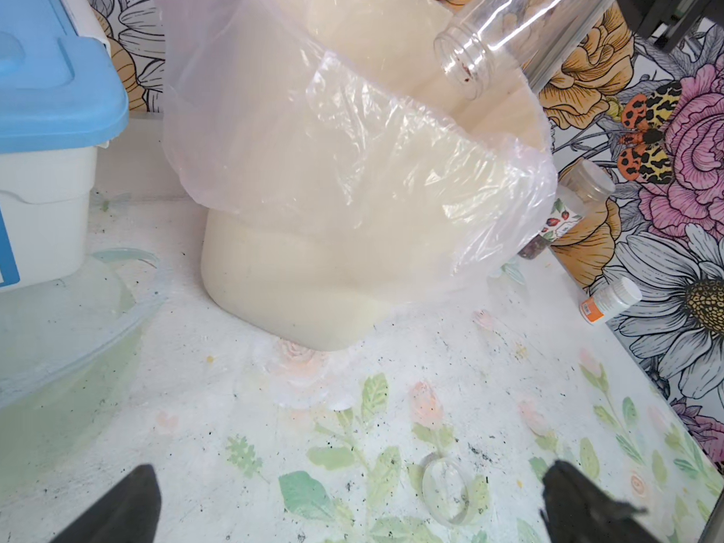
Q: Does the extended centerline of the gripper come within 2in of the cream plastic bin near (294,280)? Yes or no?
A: No.
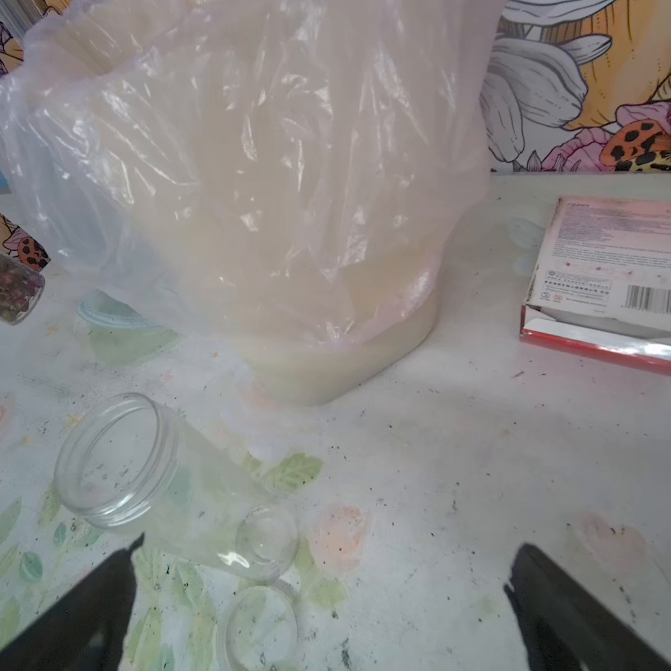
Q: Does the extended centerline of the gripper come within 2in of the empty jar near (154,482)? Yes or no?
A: No.
